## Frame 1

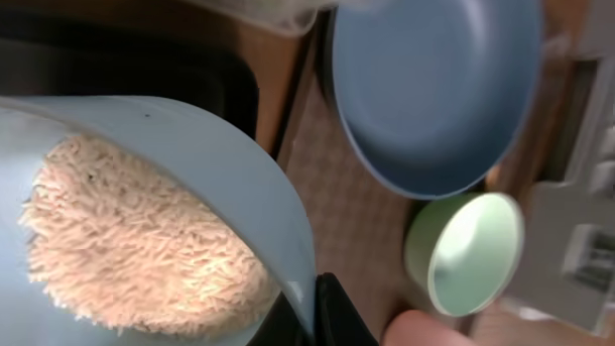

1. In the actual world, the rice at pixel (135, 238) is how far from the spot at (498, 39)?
31.3 cm
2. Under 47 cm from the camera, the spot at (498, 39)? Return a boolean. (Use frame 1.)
True
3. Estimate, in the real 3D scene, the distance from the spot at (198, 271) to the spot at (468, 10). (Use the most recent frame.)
29.3 cm
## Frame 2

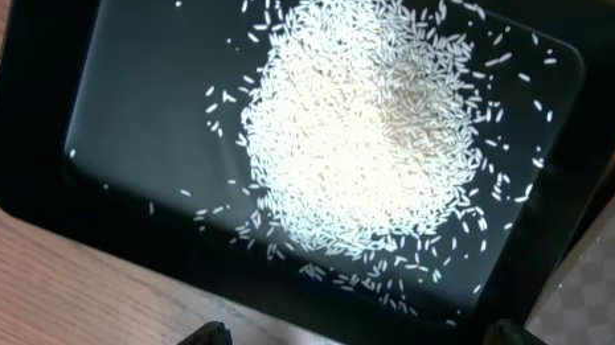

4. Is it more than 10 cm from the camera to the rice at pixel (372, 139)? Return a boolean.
True
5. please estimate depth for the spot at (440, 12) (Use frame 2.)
21.2 cm
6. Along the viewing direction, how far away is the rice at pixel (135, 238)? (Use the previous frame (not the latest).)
11.6 cm
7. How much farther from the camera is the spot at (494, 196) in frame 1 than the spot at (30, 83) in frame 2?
6.9 cm
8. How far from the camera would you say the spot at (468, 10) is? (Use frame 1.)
27.6 cm
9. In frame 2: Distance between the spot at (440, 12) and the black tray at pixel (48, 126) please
21.2 cm
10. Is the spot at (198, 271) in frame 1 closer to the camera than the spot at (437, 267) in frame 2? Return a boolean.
True
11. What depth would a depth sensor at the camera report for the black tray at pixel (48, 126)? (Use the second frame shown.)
24.3 cm
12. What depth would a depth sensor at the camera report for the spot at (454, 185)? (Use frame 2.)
22.2 cm
